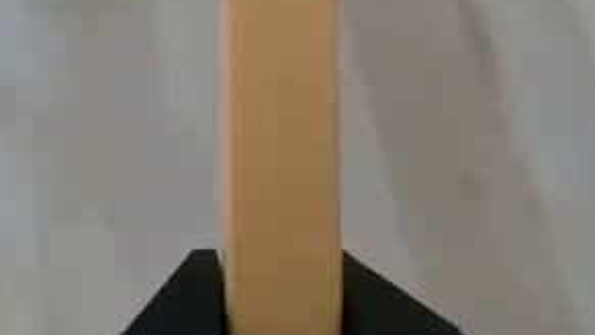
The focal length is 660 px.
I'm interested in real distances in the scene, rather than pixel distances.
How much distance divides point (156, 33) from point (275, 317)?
28.5 cm

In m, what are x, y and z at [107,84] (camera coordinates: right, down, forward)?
(-0.104, -0.045, 0.352)

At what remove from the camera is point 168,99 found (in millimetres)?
332

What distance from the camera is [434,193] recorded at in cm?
26.9

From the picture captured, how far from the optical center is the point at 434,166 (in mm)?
272

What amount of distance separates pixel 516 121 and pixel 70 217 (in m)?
0.219

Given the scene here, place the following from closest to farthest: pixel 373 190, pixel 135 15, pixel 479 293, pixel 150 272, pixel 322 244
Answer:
pixel 322 244 → pixel 479 293 → pixel 373 190 → pixel 150 272 → pixel 135 15

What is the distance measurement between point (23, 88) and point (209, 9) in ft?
0.424

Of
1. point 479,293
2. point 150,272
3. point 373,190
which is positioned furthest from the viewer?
point 150,272

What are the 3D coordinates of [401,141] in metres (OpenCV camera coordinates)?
(0.042, -0.011, 0.280)

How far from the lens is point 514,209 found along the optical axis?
0.840 feet

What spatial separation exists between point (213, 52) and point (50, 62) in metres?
0.113

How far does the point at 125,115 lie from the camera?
1.117ft

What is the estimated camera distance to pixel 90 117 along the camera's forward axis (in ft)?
1.148

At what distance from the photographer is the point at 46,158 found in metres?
0.355

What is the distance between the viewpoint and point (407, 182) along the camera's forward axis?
274 millimetres

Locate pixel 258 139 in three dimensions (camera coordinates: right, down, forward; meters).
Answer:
(-0.005, -0.004, 0.089)

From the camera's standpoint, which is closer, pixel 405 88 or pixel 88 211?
pixel 405 88

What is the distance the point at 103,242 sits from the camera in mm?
325

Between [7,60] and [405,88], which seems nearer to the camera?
[405,88]

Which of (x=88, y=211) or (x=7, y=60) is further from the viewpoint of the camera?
(x=7, y=60)

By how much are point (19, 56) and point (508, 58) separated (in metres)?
0.278

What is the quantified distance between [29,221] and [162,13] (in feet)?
0.443
